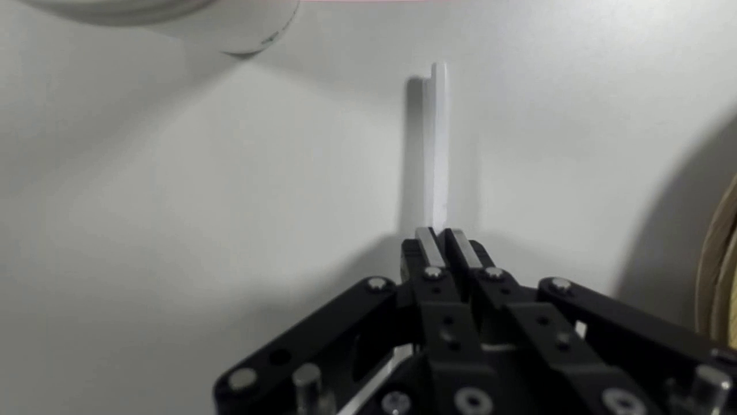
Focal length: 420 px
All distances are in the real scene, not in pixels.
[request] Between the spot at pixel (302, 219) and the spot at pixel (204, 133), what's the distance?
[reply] 0.057 meters
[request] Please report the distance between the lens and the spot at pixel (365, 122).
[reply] 0.187 meters
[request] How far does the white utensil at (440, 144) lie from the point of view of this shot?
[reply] 0.185 meters
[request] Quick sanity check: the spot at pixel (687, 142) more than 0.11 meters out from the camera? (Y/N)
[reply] Y
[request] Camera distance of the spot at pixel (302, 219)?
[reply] 0.193 meters
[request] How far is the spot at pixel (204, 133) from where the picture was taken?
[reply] 0.184 meters
